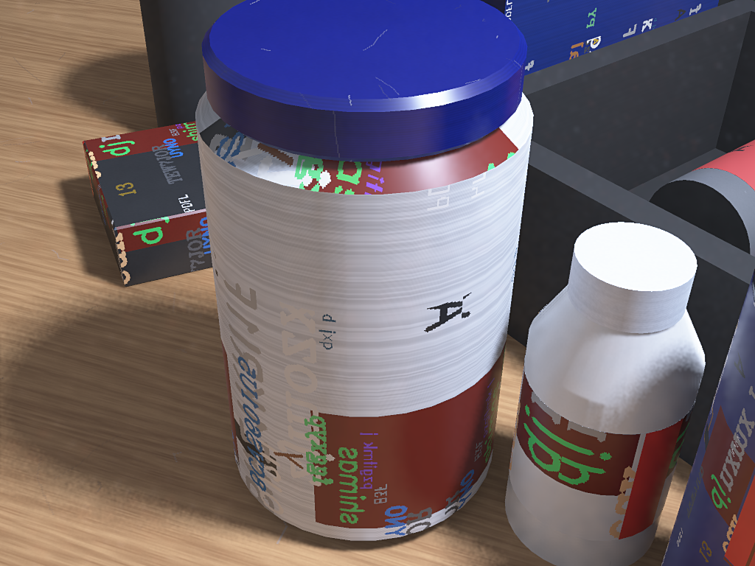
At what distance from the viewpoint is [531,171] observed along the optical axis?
31.4 cm

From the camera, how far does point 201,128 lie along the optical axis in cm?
22.3

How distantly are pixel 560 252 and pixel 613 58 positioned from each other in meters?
0.11

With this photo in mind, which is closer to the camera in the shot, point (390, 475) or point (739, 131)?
point (390, 475)

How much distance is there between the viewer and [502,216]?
224 millimetres

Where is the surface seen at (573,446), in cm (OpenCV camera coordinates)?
(5.2, 4.3, 24.4)

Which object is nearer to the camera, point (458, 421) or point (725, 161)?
point (458, 421)

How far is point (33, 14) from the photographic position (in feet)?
2.04

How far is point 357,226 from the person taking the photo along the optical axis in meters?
0.21

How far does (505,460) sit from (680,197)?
5.20 inches

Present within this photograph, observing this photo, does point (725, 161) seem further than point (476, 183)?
Yes

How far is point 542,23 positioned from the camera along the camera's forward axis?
415 millimetres

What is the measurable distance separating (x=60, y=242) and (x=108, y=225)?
0.03 meters

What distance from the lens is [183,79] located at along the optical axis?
44.1 centimetres

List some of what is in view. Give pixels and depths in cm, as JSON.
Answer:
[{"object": "bottle", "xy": [605, 399], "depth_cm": 23.2}]

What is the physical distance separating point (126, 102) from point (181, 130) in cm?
10.6

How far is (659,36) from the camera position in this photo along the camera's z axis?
0.41m

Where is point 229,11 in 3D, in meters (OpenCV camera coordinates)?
(-0.037, -0.068, 0.233)
